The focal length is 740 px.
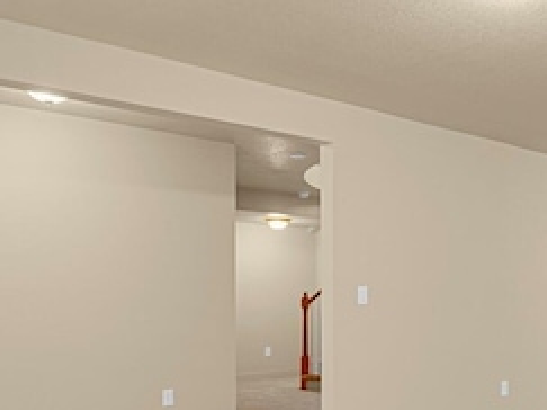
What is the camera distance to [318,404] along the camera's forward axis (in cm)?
741

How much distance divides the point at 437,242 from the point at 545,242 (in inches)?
55.5

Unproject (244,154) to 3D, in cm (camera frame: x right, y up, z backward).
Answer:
(-22, 43, -693)

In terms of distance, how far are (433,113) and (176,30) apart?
2037 millimetres

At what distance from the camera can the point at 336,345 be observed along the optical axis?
4.71 m

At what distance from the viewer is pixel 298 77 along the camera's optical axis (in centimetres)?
444

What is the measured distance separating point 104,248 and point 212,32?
2463mm

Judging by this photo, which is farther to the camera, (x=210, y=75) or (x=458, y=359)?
(x=458, y=359)

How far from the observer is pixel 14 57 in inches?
151

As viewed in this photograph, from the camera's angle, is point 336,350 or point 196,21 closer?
point 196,21

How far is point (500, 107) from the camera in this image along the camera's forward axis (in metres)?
4.83

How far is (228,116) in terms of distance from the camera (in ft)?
14.6

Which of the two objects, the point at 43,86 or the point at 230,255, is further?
the point at 230,255

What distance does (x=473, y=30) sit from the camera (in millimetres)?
3504

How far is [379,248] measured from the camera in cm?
502

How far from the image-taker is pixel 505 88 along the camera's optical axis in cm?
441

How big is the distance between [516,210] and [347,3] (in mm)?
3280

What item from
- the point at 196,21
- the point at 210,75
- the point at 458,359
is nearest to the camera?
the point at 196,21

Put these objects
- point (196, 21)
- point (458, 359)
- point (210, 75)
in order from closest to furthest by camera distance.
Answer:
point (196, 21)
point (210, 75)
point (458, 359)

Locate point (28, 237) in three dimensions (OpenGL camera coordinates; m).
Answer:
(-1.60, -0.25, -5.48)

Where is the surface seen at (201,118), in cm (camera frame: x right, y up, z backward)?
(-37, 46, -438)

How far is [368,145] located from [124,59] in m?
1.70

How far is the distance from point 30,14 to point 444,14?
1.84m
